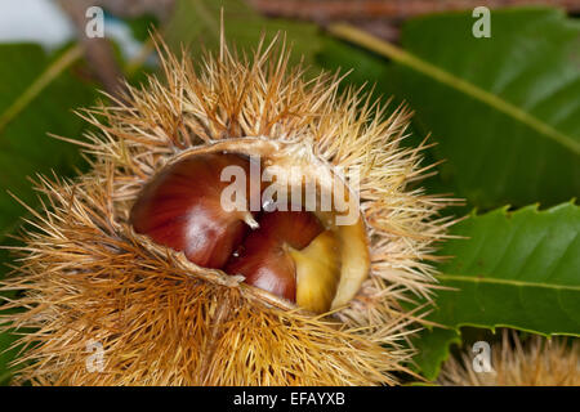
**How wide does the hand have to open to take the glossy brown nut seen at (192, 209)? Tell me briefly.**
The true width of the glossy brown nut seen at (192, 209) is 25 millimeters.

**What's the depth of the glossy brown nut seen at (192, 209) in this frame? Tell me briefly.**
The glossy brown nut seen at (192, 209) sits 199 millimeters from the camera.

